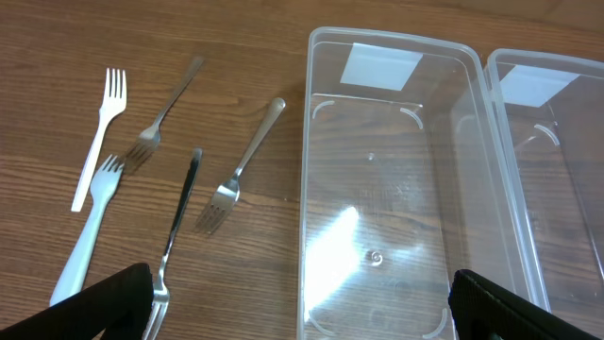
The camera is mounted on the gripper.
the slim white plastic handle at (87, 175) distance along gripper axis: 21.9 centimeters
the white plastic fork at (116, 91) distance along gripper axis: 30.4 centimeters
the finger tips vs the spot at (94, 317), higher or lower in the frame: higher
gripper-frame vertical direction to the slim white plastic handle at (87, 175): down
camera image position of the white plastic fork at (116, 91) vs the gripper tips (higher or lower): higher
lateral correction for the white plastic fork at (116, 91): 22.8 centimeters left
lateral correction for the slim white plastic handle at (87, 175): left
